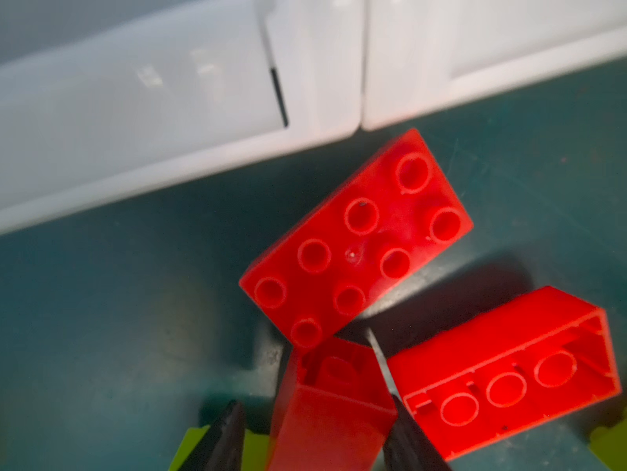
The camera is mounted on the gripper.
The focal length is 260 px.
Prompt: How much extra depth does the spot at pixel (84, 432) have over the spot at pixel (441, 453), in cm? Roughly is fine. Don't use digits.
Response: Two centimetres

Prompt: If I drew a straight line from the spot at pixel (466, 378) to the spot at pixel (117, 434), how long would it be, in cm? Roughly is fine. Don't use digits.
Response: Fifteen centimetres

Prompt: What is the depth value of the spot at pixel (558, 97), in cm? Roughly is fine. Don't use digits.
Response: Nine centimetres

Prompt: distance from camera to the spot at pixel (117, 434), in cm? Roughly is fine. Don't use digits.
Response: Eleven centimetres

Prompt: Please report the distance between the lens and the spot at pixel (276, 180). Give it in cm. Roughly is fine. Don't use digits.
Response: Nine centimetres

